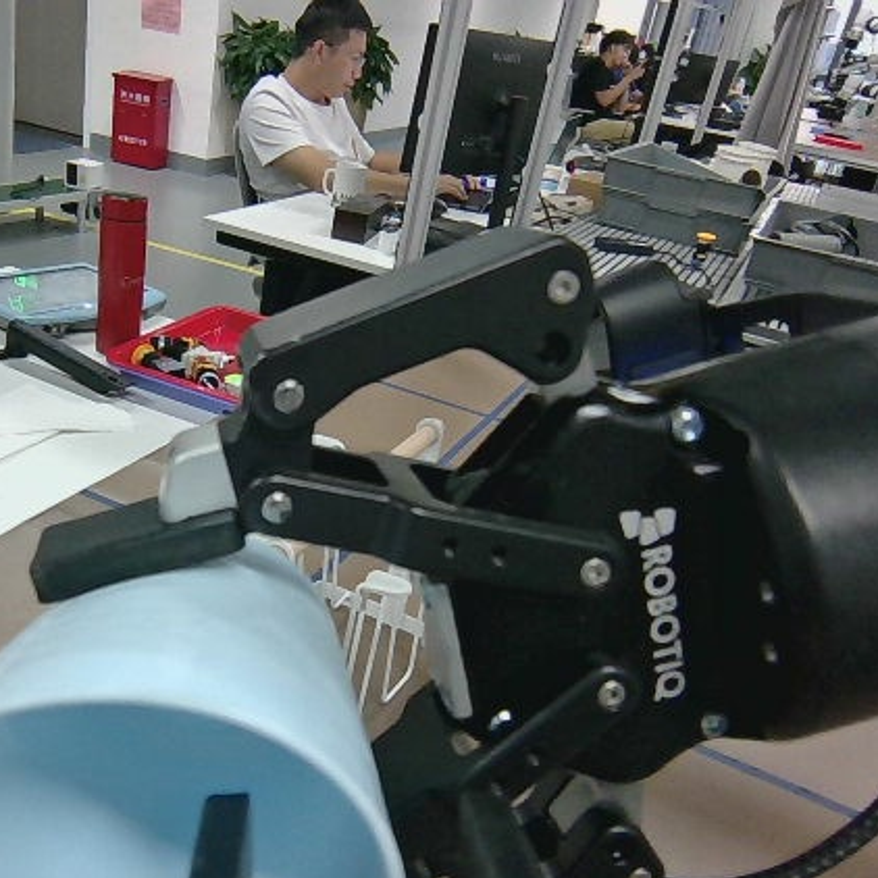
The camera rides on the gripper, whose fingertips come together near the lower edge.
<question>Moving forward 0.3 inches along where it's aimed, does the hand stay short of the cup at [115, 802]?</question>
<answer>yes</answer>
<question>So if I just push forward from here, do I pass within 1.2 inches of the cup at [115, 802]?</question>
<answer>no</answer>
